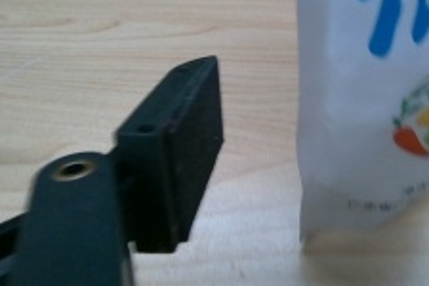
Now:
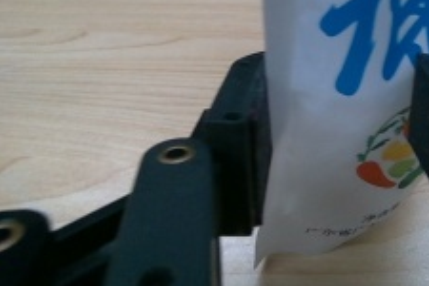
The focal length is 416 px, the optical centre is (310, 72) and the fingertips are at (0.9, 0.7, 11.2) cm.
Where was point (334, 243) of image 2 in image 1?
[376, 218]
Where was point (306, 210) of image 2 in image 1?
[346, 182]
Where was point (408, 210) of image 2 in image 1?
out of view
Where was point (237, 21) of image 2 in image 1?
[268, 12]
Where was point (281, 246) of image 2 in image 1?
[323, 222]
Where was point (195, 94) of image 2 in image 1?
[235, 82]
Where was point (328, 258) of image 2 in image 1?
[371, 235]
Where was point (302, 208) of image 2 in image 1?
[342, 180]
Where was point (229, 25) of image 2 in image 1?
[261, 16]
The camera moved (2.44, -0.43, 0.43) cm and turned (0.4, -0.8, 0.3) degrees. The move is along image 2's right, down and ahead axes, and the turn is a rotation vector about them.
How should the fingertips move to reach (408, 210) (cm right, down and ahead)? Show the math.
In image 1: out of view, so can't triangulate
Depth by eye ≈ 17.9 cm
Right of the camera = (x - centre x) × depth / focal length = (408 - 310) × 17.9 / 416 = 4.2 cm
Down from the camera = (y - centre y) × depth / focal length = (210 - 72) × 17.9 / 416 = 5.9 cm
From the fingertips = (right, down, depth) - fingertips = (4.2, 5.9, 17.9) - (0.9, 0.7, 11.2) = (3.3, 5.2, 6.7) cm
Between the fingers? no
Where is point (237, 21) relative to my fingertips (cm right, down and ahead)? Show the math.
In image 1: (268, 12)
Lens distortion: small
With the camera's turn undone = (268, 12) rotated by (-0.4, 0.8, -0.3) degrees = (274, 15)
Disparity in x = 274 - 237 = 37 px
Pixels from centre = 274 - 310 = -36 px
Depth = (focal length × move right - pixels from centre × move ahead) / disparity = (416 × 2.44 - (-36) × 0.43) / 37 = (1015.04 - (-15.48)) / 37 = 1030.52 / 37 = 27.9 cm
Right of the camera = (x - centre x) × depth / focal length = (237 - 310) × 27.9 / 416 = -4.9 cm
Down from the camera = (y - centre y) × depth / focal length = (21 - 72) × 27.9 / 416 = -3.4 cm
From the fingertips = (right, down, depth) - fingertips = (-4.9, -3.4, 27.9) - (0.9, 0.7, 11.2) = (-5.8, -4.1, 16.7) cm
Between the fingers? no
